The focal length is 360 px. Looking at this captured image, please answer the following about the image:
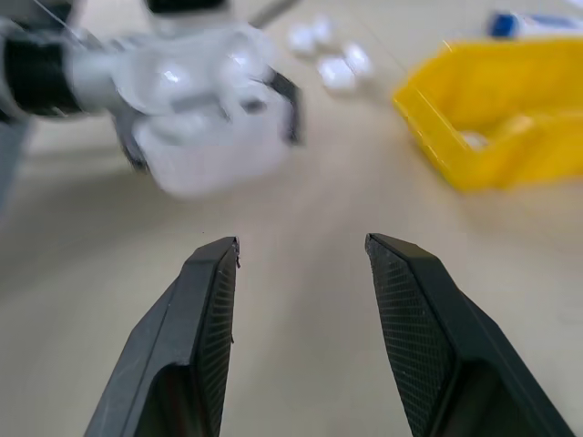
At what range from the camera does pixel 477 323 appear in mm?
61

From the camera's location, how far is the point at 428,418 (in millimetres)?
65

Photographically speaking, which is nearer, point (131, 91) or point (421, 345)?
point (421, 345)

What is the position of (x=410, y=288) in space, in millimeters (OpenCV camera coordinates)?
(25, 14, 72)

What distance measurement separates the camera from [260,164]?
14.0 cm

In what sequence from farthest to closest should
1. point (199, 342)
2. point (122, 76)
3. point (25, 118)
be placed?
point (25, 118)
point (122, 76)
point (199, 342)

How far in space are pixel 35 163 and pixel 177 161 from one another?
0.836ft

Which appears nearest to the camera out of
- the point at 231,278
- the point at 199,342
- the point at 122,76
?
the point at 199,342

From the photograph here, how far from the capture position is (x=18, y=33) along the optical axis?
24.0 cm

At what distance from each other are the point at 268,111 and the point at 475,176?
219mm

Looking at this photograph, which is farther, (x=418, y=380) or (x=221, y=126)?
(x=221, y=126)

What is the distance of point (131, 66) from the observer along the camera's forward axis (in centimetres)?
12.8

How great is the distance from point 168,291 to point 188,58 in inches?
3.82

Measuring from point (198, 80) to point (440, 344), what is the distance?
0.385 ft

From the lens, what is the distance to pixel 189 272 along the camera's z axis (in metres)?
0.074

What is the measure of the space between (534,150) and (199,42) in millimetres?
266

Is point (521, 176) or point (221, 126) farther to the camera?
point (521, 176)

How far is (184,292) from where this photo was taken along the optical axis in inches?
2.71

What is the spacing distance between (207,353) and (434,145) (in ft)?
0.967

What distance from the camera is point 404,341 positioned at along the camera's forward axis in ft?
0.245

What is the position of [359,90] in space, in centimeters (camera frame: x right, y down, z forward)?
(8.2, -14.5, 40.6)

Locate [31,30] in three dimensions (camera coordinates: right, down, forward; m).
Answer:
(-0.176, -0.130, 0.245)

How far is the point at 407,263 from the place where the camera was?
0.075 meters
